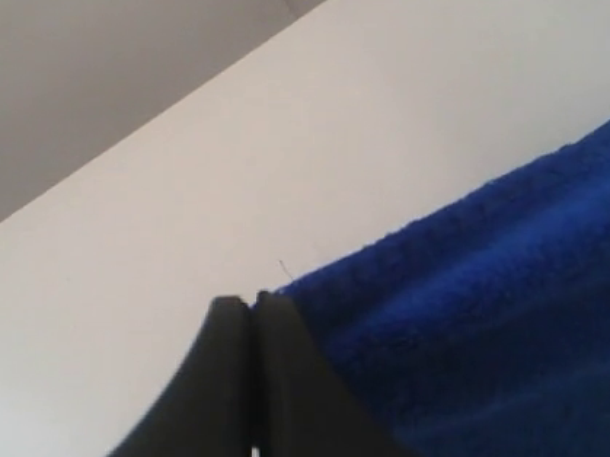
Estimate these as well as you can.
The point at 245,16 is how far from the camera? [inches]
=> ~31.7 in
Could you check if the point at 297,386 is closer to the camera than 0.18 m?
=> Yes
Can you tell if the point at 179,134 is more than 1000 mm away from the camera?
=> No
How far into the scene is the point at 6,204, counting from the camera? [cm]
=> ~83.4 cm
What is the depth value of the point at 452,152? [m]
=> ~0.407 m
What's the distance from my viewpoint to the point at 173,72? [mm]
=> ~812 mm
